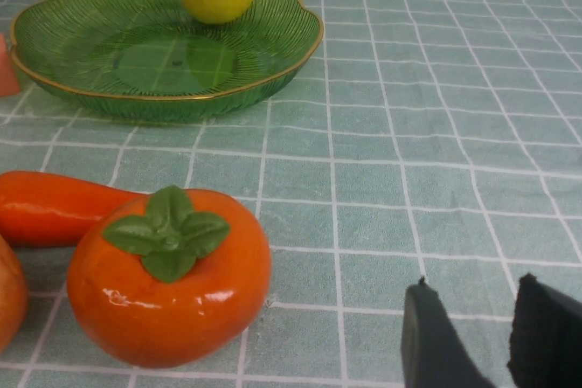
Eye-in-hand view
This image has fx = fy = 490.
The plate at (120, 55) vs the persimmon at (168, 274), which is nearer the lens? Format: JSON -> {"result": "persimmon"}
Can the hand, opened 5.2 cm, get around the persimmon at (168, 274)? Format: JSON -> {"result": false}
